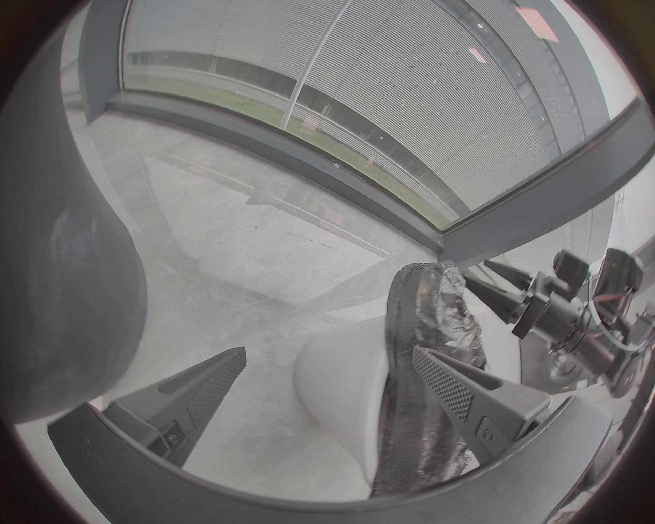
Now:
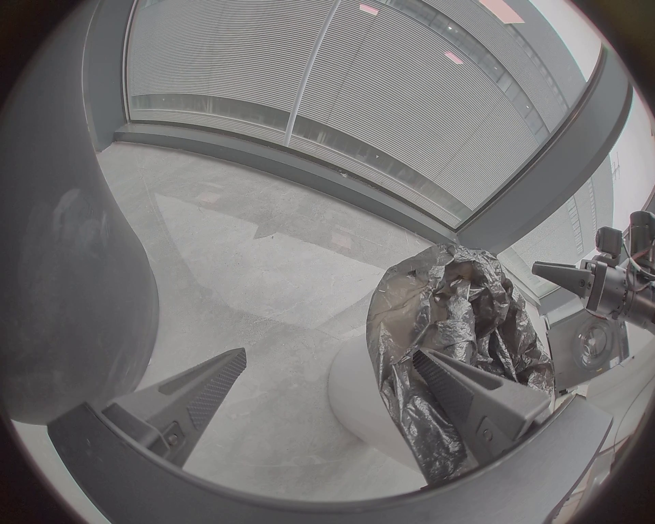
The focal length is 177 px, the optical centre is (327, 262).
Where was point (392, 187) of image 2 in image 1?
[384, 184]
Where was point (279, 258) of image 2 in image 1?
[261, 249]
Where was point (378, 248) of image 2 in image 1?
[360, 244]
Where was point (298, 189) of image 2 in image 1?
[288, 175]
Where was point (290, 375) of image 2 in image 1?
[263, 359]
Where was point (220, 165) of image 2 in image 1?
[211, 144]
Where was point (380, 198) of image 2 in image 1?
[370, 193]
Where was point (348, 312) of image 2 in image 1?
[322, 305]
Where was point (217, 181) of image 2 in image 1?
[206, 162]
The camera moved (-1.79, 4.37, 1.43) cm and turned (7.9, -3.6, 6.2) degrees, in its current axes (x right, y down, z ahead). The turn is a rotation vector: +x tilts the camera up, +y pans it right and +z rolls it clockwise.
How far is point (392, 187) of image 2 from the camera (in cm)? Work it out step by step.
Match in image 1: (384, 184)
Lens distortion: too large to triangulate
Estimated depth ≈ 51.6 cm
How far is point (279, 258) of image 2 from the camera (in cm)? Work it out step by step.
Match in image 1: (261, 249)
Lens distortion: small
Without the rotation = (261, 249) rotated by (-7.9, 3.6, -6.2) degrees = (274, 280)
Parallax in y = 280 - 258 = 22 px
Pixels from centre = 280 - 262 = 18 px
Depth = (focal length · move down - pixels from centre · move ahead) / parallax = (177 · 4.37 - 18 · 1.43) / 22 = (773.49 - 25.74) / 22 = 747.75 / 22 = 34.0 cm
